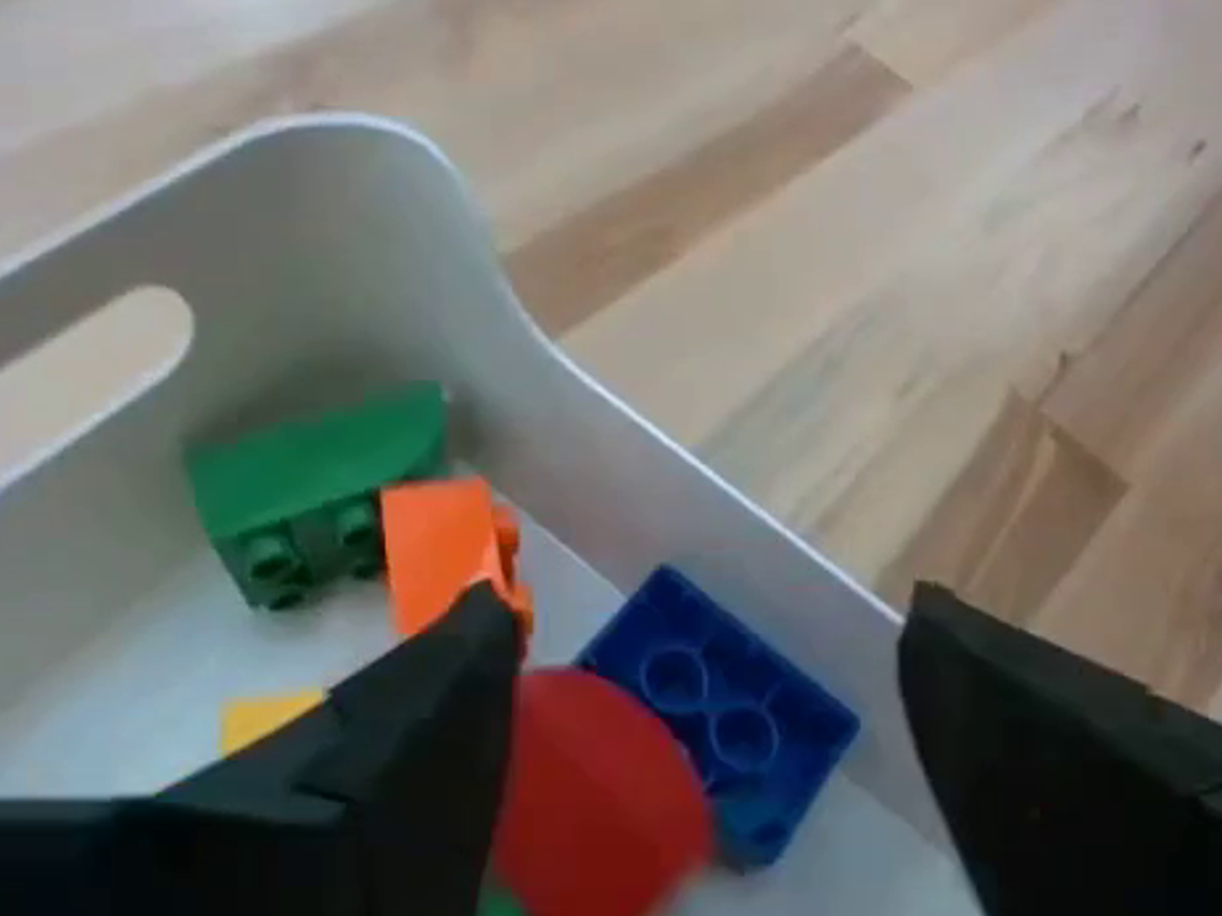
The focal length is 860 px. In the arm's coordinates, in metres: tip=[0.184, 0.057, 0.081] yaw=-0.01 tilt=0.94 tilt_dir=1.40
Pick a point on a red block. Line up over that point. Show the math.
Red block: pixel (603, 835)
Where the gripper would land: (643, 714)
Error right in the image ≈ -0.007 m
Error up in the image ≈ -0.019 m
Image right, in the arm's axes = (cos(yaw), sin(yaw)) = (cos(-0.01), sin(-0.01)) = (1.000, -0.010)
Image up, in the arm's axes = (-sin(yaw), cos(yaw)) = (0.010, 1.000)
Move = error right * image right + error up * image up = -0.007 * (1.000, -0.010) + (-0.019) * (0.010, 1.000) = (-0.007, -0.019) m
Goal = tip + move = (0.184, 0.057) + (-0.007, -0.019) = (0.177, 0.038) m
Length of the move = sqrt((-0.007)^2 + (-0.019)^2) = 0.02025 m
Lined up before moving (within 0.02 m)? 0.02025 >= 0.02, so no
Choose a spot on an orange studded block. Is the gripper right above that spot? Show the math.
Orange studded block: pixel (450, 531)
Where the gripper would land: (643, 714)
Error right in the image ≈ -0.034 m
Error up in the image ≈ 0.028 m
Image right, in the arm's axes = (cos(yaw), sin(yaw)) = (cos(-0.01), sin(-0.01)) = (1.000, -0.010)
Image up, in the arm's axes = (-sin(yaw), cos(yaw)) = (0.010, 1.000)
Move = error right * image right + error up * image up = -0.034 * (1.000, -0.010) + 0.028 * (0.010, 1.000) = (-0.034, 0.028) m
Goal = tip + move = (0.184, 0.057) + (-0.034, 0.028) = (0.150, 0.085) m
Length of the move = sqrt((-0.034)^2 + 0.028^2) = 0.044 m
Lined up (within 0.02 m)? 0.044 >= 0.02, so no
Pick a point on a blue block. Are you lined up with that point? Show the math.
Blue block: pixel (761, 724)
Where the gripper would land: (643, 714)
Error right in the image ≈ 0.024 m
Error up in the image ≈ 0.003 m
Image right, in the arm's axes = (cos(yaw), sin(yaw)) = (cos(-0.01), sin(-0.01)) = (1.000, -0.010)
Image up, in the arm's axes = (-sin(yaw), cos(yaw)) = (0.010, 1.000)
Move = error right * image right + error up * image up = 0.024 * (1.000, -0.010) + 0.003 * (0.010, 1.000) = (0.024, 0.003) m
Goal = tip + move = (0.184, 0.057) + (0.024, 0.003) = (0.208, 0.060) m
Length of the move = sqrt(0.024^2 + 0.003^2) = 0.024 m
Lined up (within 0.02 m)? 0.024 >= 0.02, so no
